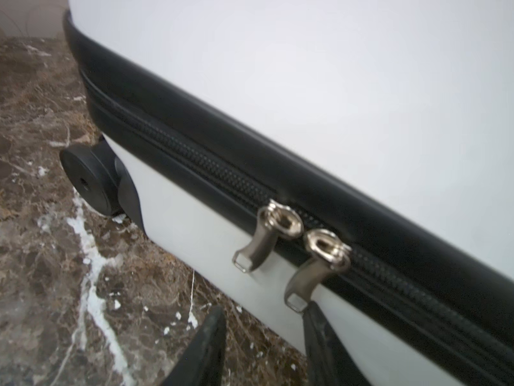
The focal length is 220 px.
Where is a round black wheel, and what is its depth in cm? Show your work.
Location: (93, 176)
Endpoints: (85, 145), (97, 211)
Apparent size = sqrt((97 - 85)^2 + (211 - 145)^2) = 67 px
Actual size: about 5.2 cm
Distance from the camera = focal length * actual size / apparent size = 220 * 5.2 / 67 = 17.1 cm
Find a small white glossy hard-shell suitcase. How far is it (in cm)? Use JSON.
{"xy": [334, 149], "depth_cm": 6.1}
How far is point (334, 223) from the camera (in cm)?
6.8
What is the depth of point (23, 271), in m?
0.15
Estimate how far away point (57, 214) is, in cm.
18.2
